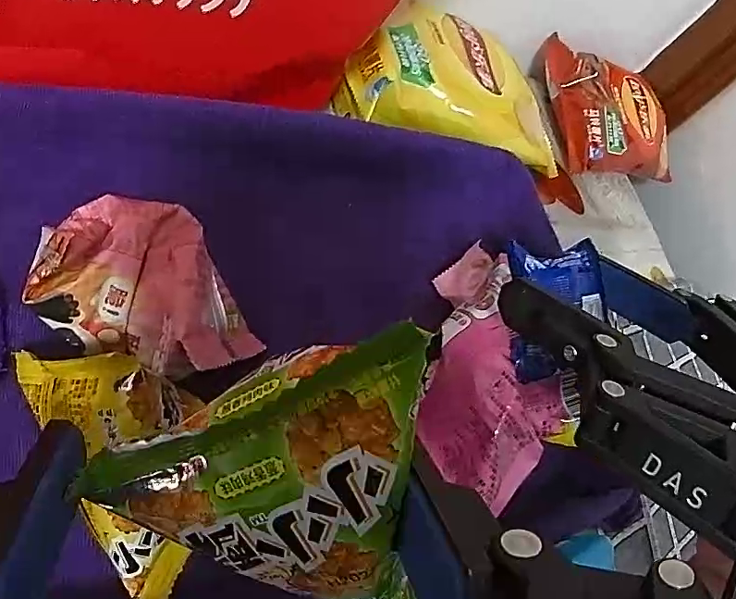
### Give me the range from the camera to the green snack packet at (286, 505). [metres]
0.094m

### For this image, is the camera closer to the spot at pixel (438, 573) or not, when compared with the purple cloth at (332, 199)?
yes

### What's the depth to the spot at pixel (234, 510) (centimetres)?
9.5cm

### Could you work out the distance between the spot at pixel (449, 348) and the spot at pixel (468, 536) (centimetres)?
14.4cm

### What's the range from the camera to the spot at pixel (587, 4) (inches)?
17.1in

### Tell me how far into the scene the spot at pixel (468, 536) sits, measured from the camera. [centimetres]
8.1cm

